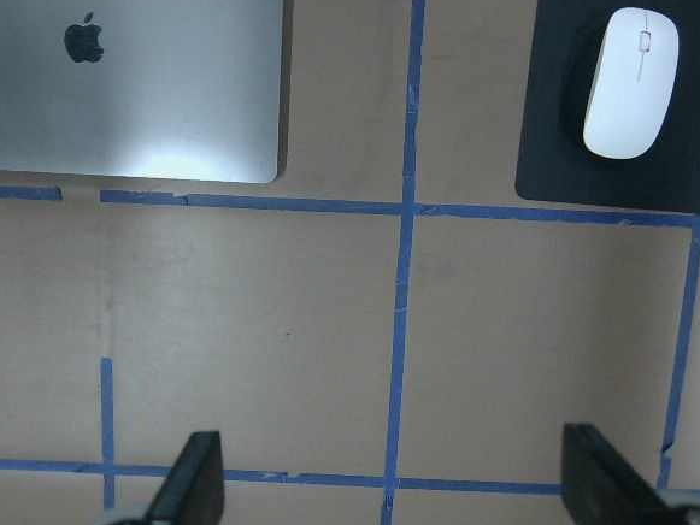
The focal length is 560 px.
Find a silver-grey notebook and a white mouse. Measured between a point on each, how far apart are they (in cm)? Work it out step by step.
Silver-grey notebook: at (116, 63), depth ~ 43.3 cm
White mouse: at (635, 75), depth ~ 41.5 cm
Gap in the image plane ~ 39.3 cm
Depth gap = 43.3 - 41.5 = 1.8 cm
Straight-line distance = sqrt(gap in the image plane**2 + depth gap**2) = sqrt(39.3**2 + 1.8**2) = 39.3 cm
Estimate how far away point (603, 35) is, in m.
0.433
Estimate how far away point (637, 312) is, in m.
0.466
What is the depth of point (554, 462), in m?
0.487
